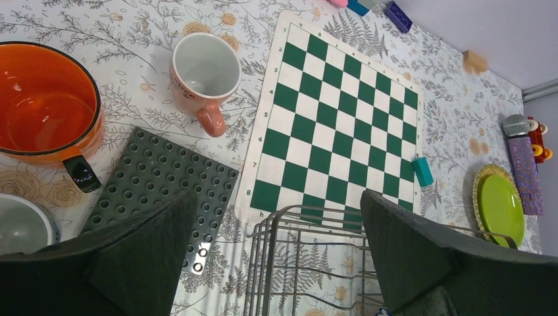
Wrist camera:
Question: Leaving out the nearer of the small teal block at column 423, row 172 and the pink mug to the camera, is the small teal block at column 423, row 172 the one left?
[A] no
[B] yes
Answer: B

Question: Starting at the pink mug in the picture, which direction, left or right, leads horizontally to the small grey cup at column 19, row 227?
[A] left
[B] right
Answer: A

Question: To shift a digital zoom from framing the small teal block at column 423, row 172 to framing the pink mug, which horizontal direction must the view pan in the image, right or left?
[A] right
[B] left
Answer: B

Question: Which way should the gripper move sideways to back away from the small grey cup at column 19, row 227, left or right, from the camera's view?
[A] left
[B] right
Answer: B

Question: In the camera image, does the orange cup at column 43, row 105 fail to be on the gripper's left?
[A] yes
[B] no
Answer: B

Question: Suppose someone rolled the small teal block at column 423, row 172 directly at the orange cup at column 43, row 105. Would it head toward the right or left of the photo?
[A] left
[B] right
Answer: A

